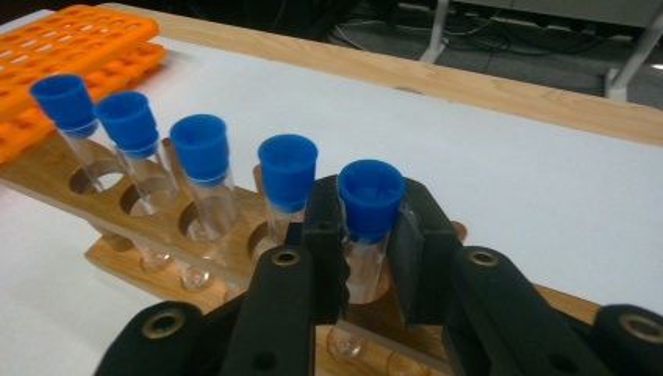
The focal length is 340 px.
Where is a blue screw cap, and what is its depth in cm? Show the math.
Pixel: (371, 182)
Opposite edges: (371, 160), (371, 242)
Apparent size = 242 - 160 = 82 px
Physical size: about 2.0 cm
Depth = focal length * physical size / apparent size = 340 * 2.0 / 82 = 8.3 cm
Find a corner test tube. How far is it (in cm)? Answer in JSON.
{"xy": [286, 152], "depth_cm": 8.2}
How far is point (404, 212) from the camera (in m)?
0.082
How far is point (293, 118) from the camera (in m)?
0.309
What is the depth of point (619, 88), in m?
1.336
